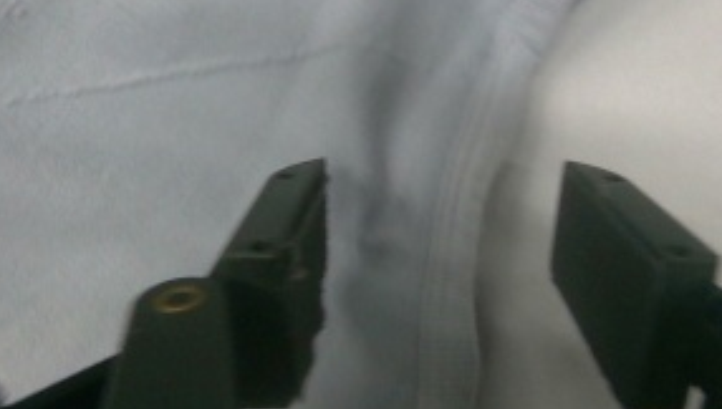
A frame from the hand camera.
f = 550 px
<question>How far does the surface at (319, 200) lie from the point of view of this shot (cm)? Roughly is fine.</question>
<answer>9 centimeters</answer>
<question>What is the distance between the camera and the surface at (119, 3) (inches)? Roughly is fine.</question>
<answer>7 inches</answer>
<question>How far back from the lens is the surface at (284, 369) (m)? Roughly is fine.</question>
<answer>0.07 meters</answer>
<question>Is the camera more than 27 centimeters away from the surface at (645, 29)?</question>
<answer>No</answer>
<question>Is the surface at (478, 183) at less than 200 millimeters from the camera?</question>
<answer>Yes</answer>
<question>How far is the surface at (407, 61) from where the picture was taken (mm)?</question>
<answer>133 millimeters</answer>
